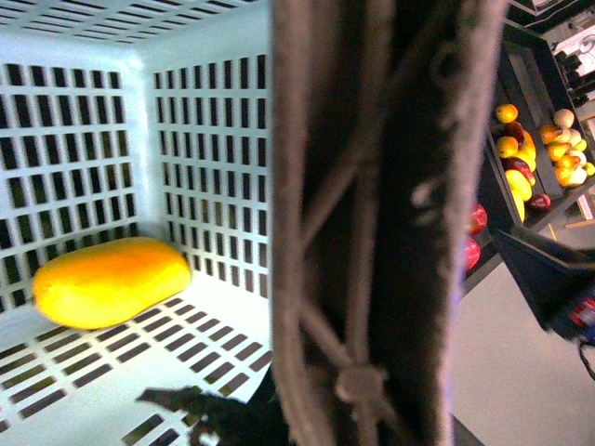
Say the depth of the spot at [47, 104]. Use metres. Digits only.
0.256
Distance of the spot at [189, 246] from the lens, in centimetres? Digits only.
32.7
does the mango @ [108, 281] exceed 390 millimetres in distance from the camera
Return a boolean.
false
